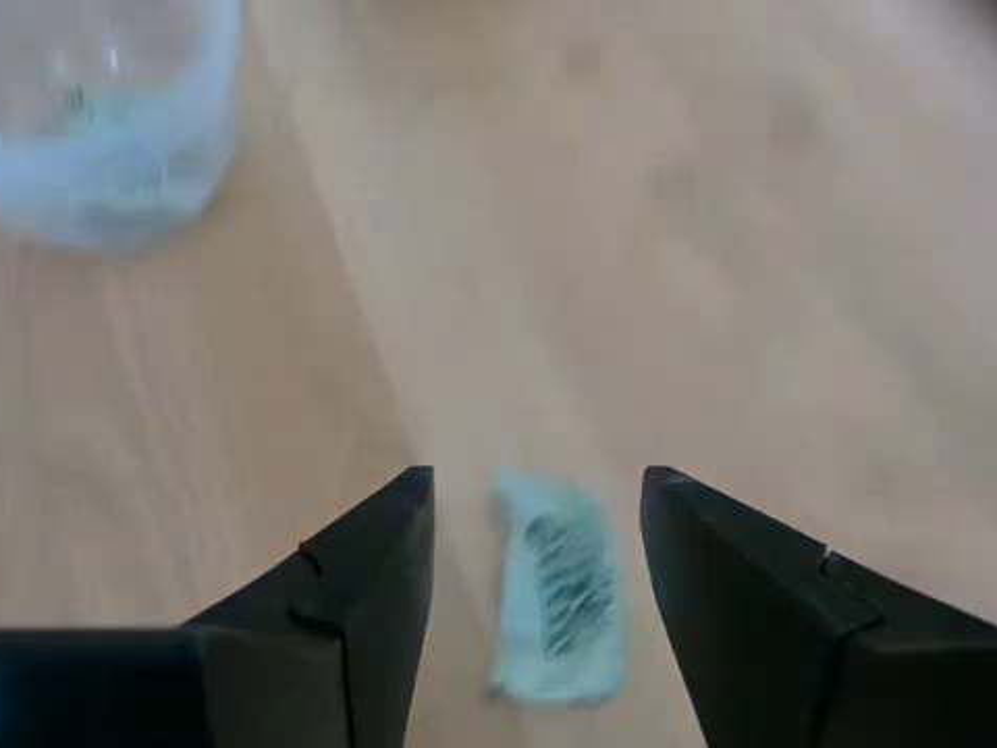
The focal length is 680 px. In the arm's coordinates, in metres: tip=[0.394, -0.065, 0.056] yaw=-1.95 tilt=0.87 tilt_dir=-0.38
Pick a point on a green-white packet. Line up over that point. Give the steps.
Green-white packet: at (555, 593)
Going straight down, the gripper lands at: (512, 582)
Error right in the image ≈ 0.011 m
Error up in the image ≈ -0.002 m
Image right, in the arm's axes = (cos(yaw), sin(yaw)) = (cos(-1.95), sin(-1.95)) = (-0.370, -0.929)
Image up, in the arm's axes = (-sin(yaw), cos(yaw)) = (0.929, -0.370)
Move = error right × image right + error up × image up = 0.011 × (-0.370, -0.929) + (-0.002) × (0.929, -0.370) = (-0.006, -0.009) m
Target = tip + move = (0.394, -0.065) + (-0.006, -0.009) = (0.388, -0.074) m
Length of the move = √((-0.006)² + (-0.009)²) = 0.011 m
Lined up to begin with (within 0.02 m)? 0.011 < 0.02, so yes
